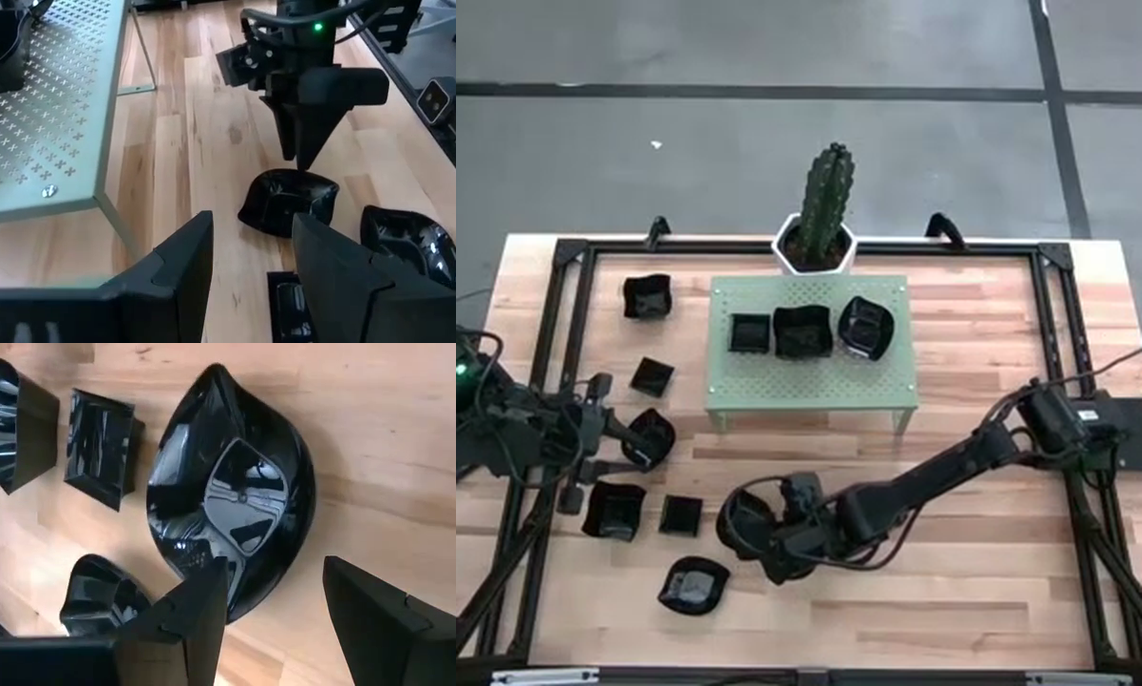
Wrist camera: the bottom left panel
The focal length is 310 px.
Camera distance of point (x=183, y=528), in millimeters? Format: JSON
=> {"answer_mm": 135}
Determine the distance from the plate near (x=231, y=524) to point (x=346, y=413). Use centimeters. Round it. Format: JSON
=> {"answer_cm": 6}
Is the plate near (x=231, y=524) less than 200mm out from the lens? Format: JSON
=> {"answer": true}
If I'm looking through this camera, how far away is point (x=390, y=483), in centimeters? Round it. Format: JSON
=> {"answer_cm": 11}
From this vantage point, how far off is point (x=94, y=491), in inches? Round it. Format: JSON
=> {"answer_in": 8}
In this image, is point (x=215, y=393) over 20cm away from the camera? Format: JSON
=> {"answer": false}
